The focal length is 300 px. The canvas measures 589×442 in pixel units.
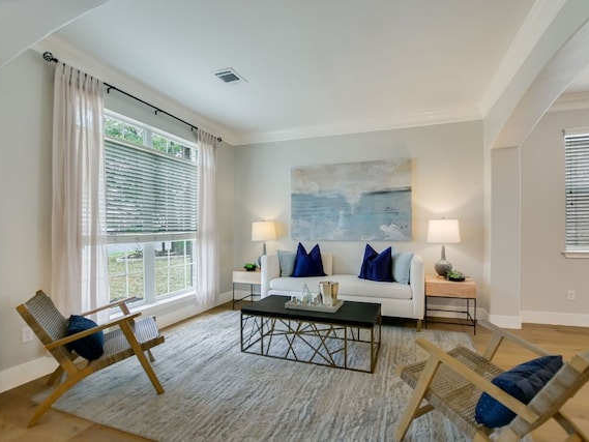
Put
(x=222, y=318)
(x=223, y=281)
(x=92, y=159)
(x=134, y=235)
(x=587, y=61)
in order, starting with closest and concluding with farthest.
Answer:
1. (x=587, y=61)
2. (x=92, y=159)
3. (x=134, y=235)
4. (x=222, y=318)
5. (x=223, y=281)

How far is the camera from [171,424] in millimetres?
1823

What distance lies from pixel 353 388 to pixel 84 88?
3.41 m

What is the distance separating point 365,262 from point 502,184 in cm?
185

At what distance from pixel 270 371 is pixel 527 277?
11.0 feet

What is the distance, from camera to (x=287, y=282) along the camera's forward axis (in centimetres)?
395

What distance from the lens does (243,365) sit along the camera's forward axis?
102 inches

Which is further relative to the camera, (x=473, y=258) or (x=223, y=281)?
(x=223, y=281)

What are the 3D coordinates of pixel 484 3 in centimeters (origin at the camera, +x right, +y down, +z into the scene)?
(130, -148, 200)

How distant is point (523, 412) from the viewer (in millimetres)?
1135

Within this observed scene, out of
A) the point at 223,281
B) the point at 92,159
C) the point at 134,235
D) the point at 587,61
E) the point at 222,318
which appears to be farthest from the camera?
the point at 223,281

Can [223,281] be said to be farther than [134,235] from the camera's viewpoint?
Yes

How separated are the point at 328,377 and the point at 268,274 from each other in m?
1.86

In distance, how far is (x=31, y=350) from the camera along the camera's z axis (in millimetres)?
2393

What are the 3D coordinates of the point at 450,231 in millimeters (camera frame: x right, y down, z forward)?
(1889, 126, 3546)

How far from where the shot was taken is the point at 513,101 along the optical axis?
8.53ft

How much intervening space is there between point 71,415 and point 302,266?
109 inches

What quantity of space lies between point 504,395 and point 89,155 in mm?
3373

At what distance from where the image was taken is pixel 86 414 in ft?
6.34

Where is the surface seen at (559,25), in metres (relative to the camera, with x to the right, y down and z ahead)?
(1.68, -1.24, 1.84)

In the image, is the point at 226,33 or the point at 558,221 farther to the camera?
the point at 558,221

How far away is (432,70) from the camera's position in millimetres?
2906

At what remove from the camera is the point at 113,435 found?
5.74ft
